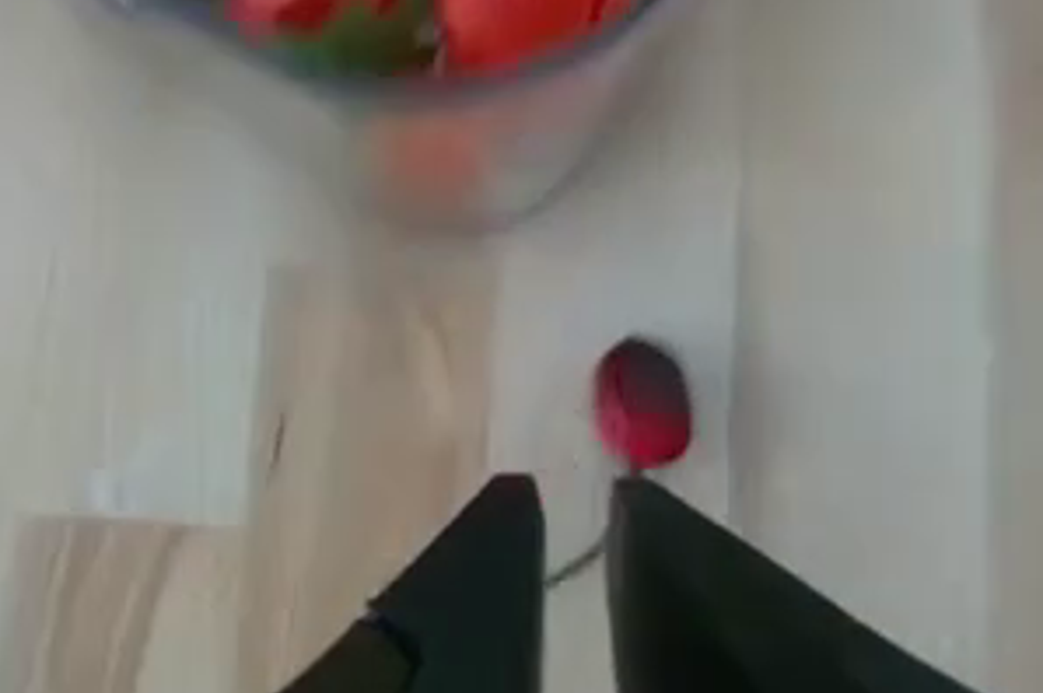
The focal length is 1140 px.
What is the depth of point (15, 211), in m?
0.217
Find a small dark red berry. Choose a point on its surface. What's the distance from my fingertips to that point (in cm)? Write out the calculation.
Where the fingertips would meet: at (576, 525), depth ≈ 11.0 cm
Small dark red berry: at (645, 414), depth ≈ 19.3 cm
Ahead = object depth - fingertip depth = 19.3 - 11.0 = 8.3 cm
Right of the fingertips ≈ 2.0 cm
Down from the fingertips ≈ -0.4 cm
Straight-line distance = √(ahead² + right² + down²) = √(8.3² + 2.0² + (-0.4)²) = 8.5 cm
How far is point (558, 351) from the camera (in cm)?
21.0
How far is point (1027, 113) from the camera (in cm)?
21.4
